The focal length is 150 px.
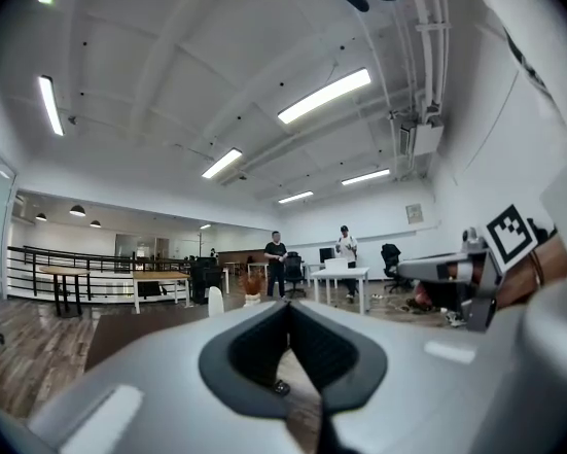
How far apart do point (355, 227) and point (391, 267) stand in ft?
5.746

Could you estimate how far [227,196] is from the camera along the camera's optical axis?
185.75 inches

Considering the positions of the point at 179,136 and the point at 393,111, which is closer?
the point at 393,111

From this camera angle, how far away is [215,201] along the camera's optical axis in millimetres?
4351

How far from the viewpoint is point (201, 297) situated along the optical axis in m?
2.122

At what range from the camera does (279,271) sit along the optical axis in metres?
3.335

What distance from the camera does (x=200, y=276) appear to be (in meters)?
2.116

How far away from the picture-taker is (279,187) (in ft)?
16.554

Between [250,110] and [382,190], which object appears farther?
[382,190]

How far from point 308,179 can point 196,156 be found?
3.204 metres

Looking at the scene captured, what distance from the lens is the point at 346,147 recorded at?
128.84 inches

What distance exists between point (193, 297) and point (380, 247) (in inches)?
192.26

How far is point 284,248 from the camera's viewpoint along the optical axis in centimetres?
356.2

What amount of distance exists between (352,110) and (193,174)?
160.55 inches

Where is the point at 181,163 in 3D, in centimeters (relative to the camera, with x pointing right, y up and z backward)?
(-267.1, 166.3, -346.5)

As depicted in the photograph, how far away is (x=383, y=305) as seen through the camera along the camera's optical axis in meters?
2.438

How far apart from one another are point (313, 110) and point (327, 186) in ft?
9.287

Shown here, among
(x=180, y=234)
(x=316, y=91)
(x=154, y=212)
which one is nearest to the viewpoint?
(x=316, y=91)

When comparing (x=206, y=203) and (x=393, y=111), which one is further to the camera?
(x=206, y=203)

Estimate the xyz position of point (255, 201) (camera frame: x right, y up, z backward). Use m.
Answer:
(-1.025, 0.951, -5.629)

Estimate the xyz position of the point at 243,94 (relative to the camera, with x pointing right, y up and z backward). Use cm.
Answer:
(-65.7, 216.9, -202.1)

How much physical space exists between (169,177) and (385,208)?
6153mm

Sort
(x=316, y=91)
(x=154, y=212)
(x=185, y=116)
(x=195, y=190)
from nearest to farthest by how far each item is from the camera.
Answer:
(x=316, y=91) → (x=185, y=116) → (x=154, y=212) → (x=195, y=190)
